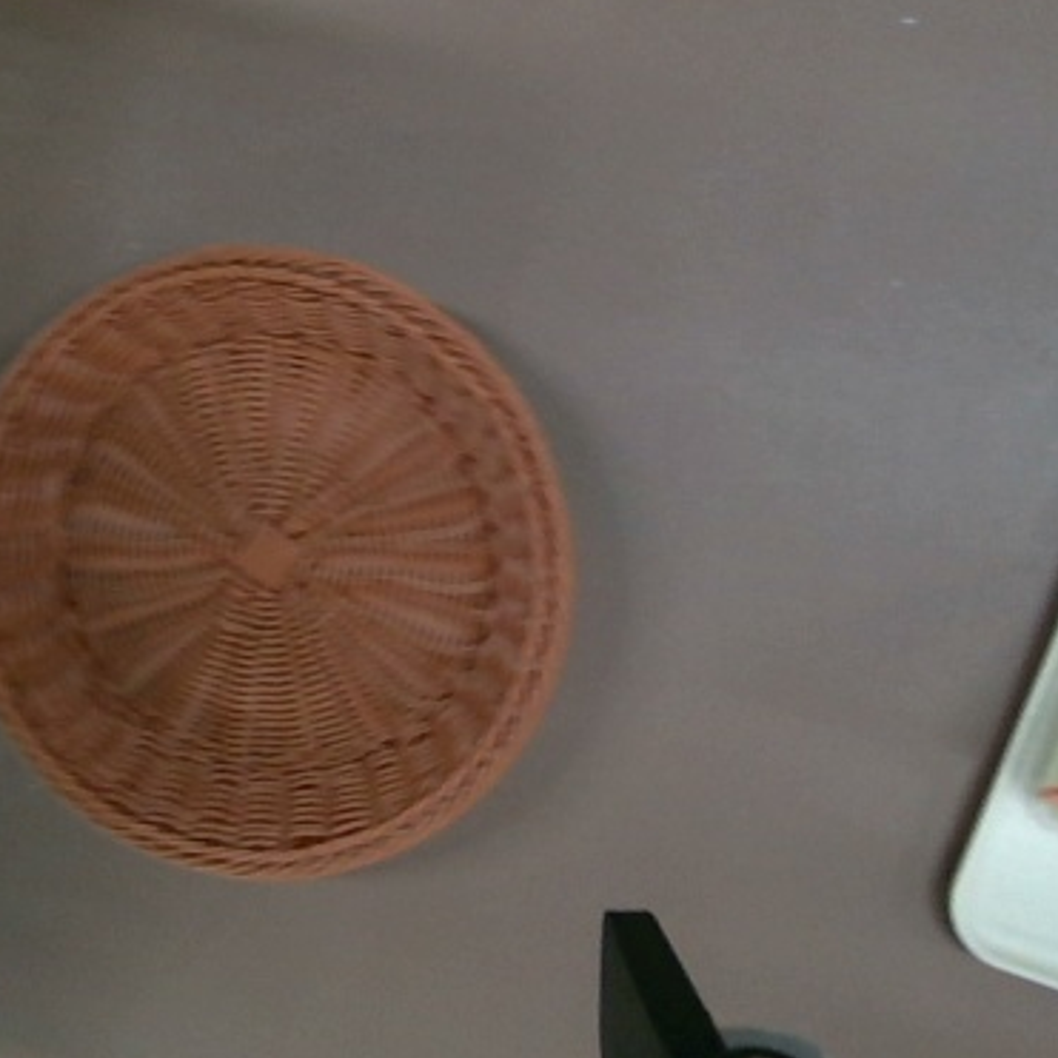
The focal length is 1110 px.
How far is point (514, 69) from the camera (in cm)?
53.2
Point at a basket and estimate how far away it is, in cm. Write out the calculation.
Location: (263, 523)
Opposite edges: (262, 249), (262, 876)
Apparent size = 876 - 249 = 627 px
True size ≈ 29.1 cm
Depth = focal length × true size / apparent size = 1110 × 29.1 / 627 = 51.5 cm
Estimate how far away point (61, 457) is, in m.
0.54
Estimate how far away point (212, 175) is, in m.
0.55
